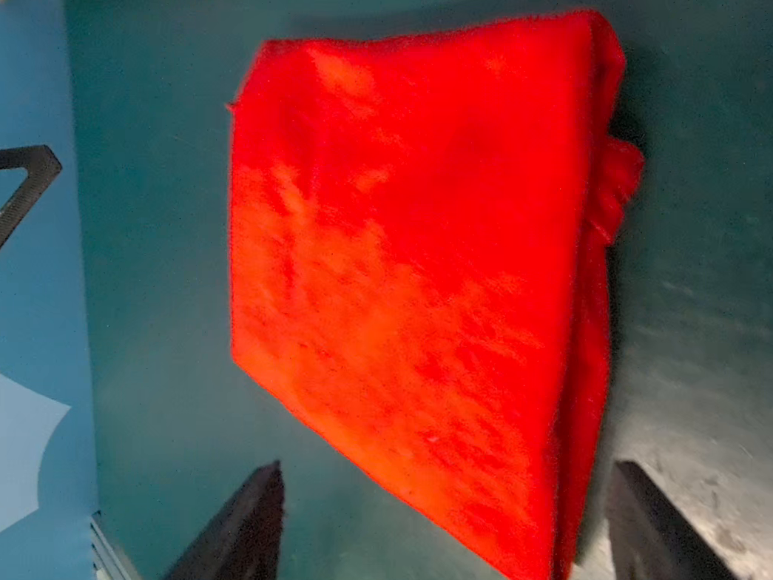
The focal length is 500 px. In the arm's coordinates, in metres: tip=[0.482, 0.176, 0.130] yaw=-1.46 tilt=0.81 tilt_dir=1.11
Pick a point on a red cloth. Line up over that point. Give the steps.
Red cloth: pixel (435, 180)
Where the gripper would land: (642, 352)
Gap right in the picture ≈ -0.072 m
Gap up in the picture ≈ 0.059 m
Picture right, in the arm's axes = (cos(yaw), sin(yaw)) = (cos(-1.46), sin(-1.46)) = (0.111, -0.994)
Picture up, in the arm's axes = (-sin(yaw), cos(yaw)) = (0.994, 0.111)
Move = gap right × picture right + gap up × picture up = -0.072 × (0.111, -0.994) + 0.059 × (0.994, 0.111) = (0.051, 0.078) m
Target = tip + move = (0.482, 0.176) + (0.051, 0.078) = (0.533, 0.254) m
Length of the move = √(0.051² + 0.078²) = 0.093 m
Lined up before the move (within 0.02 m)? 0.093 ≥ 0.02, so no
